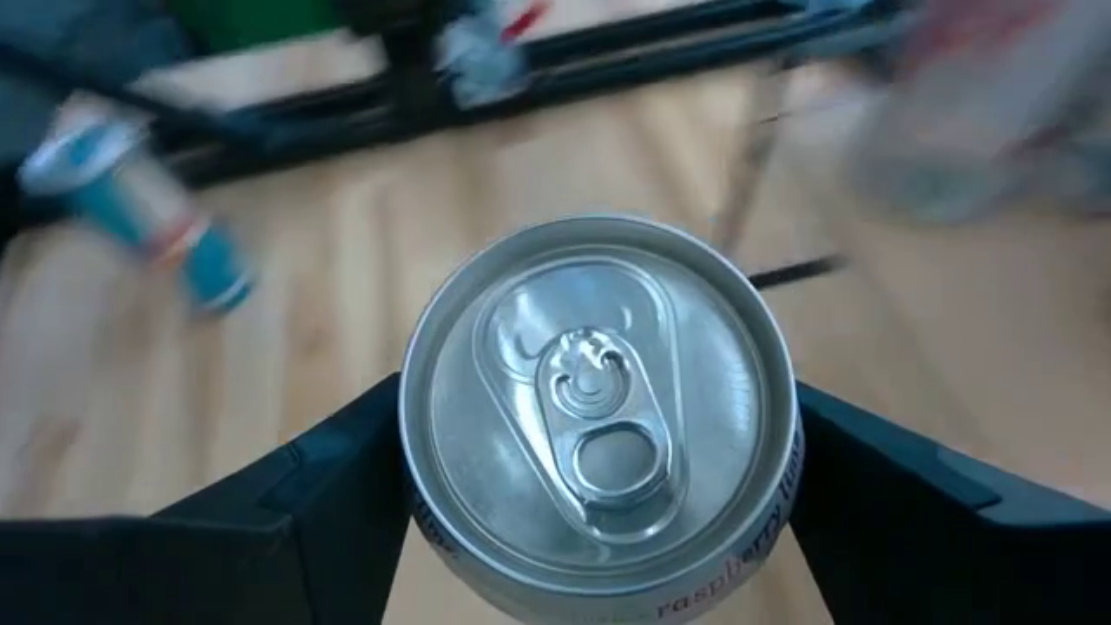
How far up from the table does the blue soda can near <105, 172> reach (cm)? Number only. 14
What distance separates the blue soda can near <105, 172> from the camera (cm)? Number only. 30
